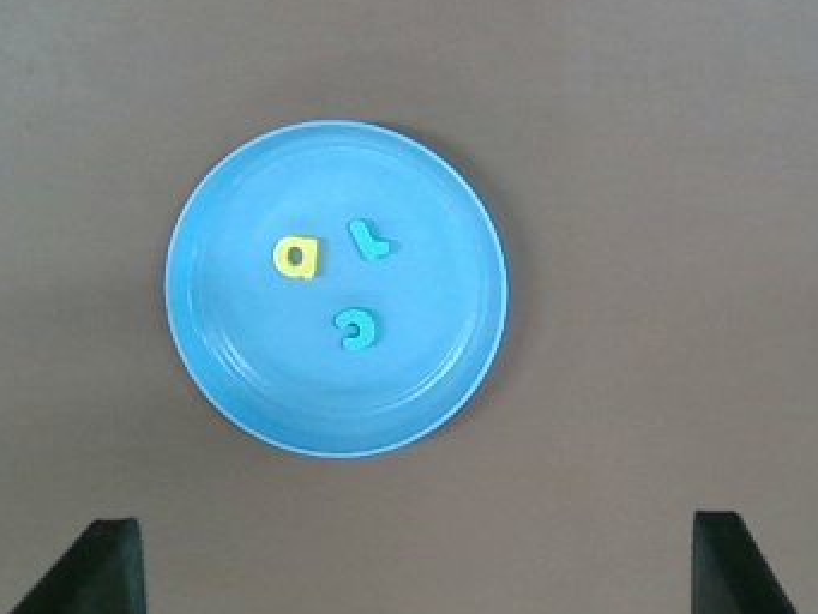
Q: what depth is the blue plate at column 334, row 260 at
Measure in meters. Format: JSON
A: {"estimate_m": 0.555}
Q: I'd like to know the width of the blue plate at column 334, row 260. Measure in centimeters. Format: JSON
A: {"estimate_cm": 19.8}
